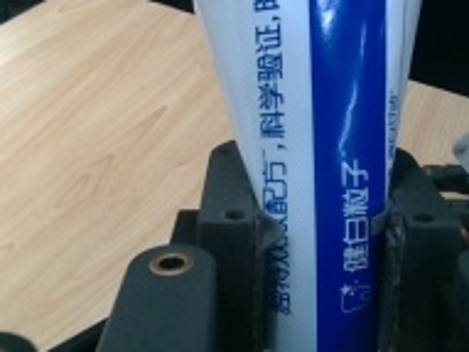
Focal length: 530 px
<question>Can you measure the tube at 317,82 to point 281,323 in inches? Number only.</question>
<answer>1.5</answer>
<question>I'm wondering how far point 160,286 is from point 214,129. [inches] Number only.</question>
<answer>14.5</answer>
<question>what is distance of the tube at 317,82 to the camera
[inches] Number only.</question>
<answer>3.1</answer>
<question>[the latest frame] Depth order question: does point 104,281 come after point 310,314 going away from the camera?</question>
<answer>Yes.</answer>
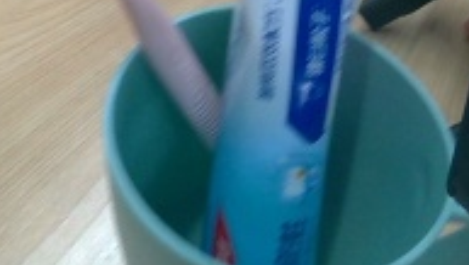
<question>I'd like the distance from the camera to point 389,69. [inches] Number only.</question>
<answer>6.2</answer>
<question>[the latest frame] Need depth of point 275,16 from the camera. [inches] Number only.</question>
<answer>4.7</answer>
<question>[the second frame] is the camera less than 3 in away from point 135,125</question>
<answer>No.</answer>
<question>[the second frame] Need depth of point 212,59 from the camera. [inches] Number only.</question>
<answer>6.6</answer>
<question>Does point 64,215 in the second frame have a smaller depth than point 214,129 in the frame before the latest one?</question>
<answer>Yes.</answer>
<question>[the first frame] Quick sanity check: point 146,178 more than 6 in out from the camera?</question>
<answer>Yes.</answer>
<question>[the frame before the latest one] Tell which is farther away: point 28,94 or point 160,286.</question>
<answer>point 28,94</answer>
